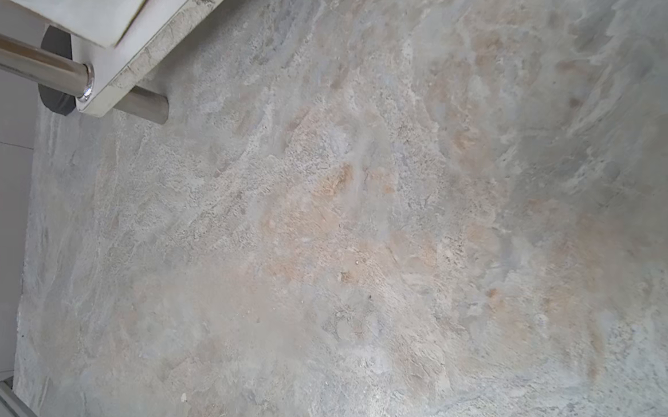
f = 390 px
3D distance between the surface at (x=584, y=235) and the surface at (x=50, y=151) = 67 cm
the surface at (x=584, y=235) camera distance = 17 cm
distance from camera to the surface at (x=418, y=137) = 23 cm
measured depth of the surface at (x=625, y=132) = 16 cm
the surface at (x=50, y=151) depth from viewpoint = 59 cm
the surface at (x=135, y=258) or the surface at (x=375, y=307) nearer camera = The surface at (x=375, y=307)
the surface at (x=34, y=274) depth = 60 cm
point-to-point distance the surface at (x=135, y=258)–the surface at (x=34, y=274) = 29 cm
